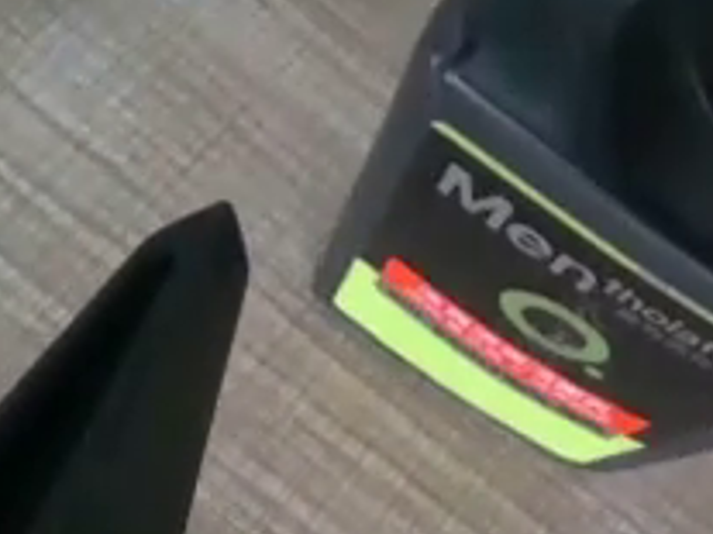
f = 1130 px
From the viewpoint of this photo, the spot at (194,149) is 8.2 in away.
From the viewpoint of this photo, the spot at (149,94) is 8.3 in away.
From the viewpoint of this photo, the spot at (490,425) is 8.0 in away.
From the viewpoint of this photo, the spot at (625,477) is 8.1 in away.
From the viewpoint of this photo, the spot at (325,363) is 8.0 in away.
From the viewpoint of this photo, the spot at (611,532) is 8.0 in away.
